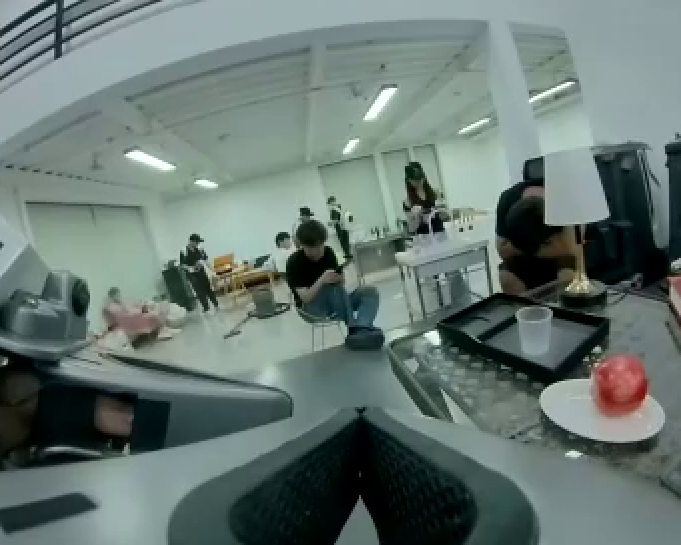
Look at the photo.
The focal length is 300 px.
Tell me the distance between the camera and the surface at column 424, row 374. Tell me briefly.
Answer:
It's about 0.58 metres away.
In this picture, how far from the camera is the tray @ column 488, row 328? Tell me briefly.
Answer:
It's 0.63 metres away.
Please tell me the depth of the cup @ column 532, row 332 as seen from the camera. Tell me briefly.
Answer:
Estimated at 0.48 metres.
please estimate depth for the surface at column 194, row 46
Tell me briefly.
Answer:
Its depth is about 1.78 metres.
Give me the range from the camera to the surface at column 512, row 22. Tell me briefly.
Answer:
Roughly 1.97 metres.
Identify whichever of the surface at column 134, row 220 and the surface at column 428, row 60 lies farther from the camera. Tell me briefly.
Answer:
The surface at column 134, row 220 sits farther back.
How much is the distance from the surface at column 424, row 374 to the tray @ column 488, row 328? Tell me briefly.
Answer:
0.19 metres
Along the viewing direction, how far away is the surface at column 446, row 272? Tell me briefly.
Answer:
Maybe 2.35 metres.
